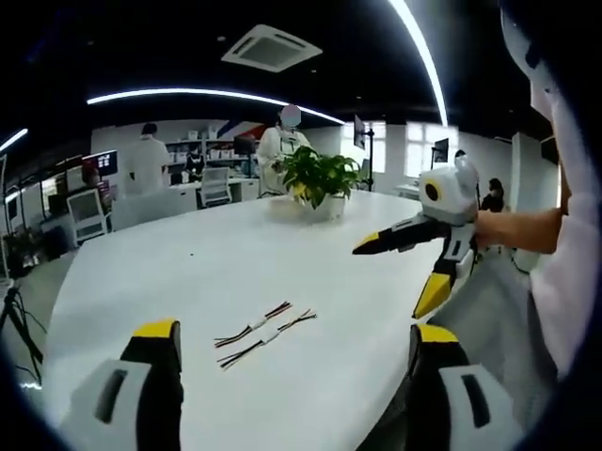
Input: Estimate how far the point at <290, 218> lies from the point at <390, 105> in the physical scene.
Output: Somewhere around 503.1 centimeters.
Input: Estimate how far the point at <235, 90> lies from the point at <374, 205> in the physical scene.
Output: Somewhere around 422.1 centimeters.
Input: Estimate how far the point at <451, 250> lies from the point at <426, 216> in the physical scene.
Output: Somewhere around 8.4 centimeters.
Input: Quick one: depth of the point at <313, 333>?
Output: 28.8 centimeters from the camera.
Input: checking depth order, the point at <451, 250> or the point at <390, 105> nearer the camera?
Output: the point at <451, 250>
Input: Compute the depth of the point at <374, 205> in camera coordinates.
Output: 129.9 centimeters or so.
